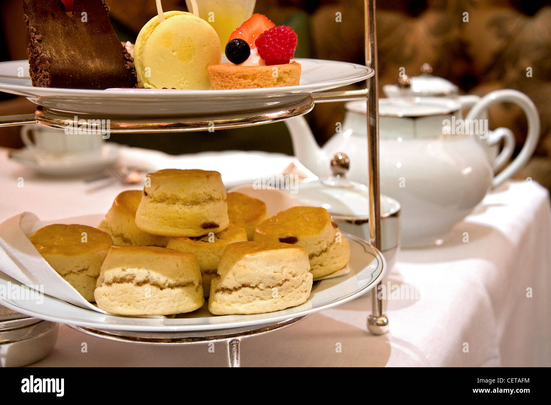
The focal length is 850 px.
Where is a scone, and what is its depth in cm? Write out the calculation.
Location: (148, 281)
Edges: (98, 280), (200, 282)
Size in the image = √((200 − 98)² + (282 − 280)²) = 102 px
Actual size ≈ 5.9 cm
Depth = focal length × actual size ÷ size in the image = 850 × 5.9 ÷ 102 = 49.2 cm
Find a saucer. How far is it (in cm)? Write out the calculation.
Location: (67, 161)
Edges: (10, 158), (115, 160)
Size in the image = √((115 − 10)² + (160 − 158)²) = 105 px
Actual size ≈ 13.1 cm
Depth = focal length × actual size ÷ size in the image = 850 × 13.1 ÷ 105 = 106.0 cm
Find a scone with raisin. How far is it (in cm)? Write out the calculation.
Location: (260, 278)
Edges: (210, 291), (308, 267)
Size in the image = √((308 − 210)² + (291 − 267)²) = 101 px
Actual size ≈ 5.9 cm
Depth = focal length × actual size ÷ size in the image = 850 × 5.9 ÷ 101 = 49.7 cm
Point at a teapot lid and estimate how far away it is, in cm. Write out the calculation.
Location: (408, 106)
Edges: (344, 106), (460, 106)
Size in the image = 460 − 344 = 116 px
Actual size ≈ 10.6 cm
Depth = focal length × actual size ÷ size in the image = 850 × 10.6 ÷ 116 = 77.7 cm
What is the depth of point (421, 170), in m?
0.73
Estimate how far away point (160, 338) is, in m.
0.48
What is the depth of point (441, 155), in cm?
73.6
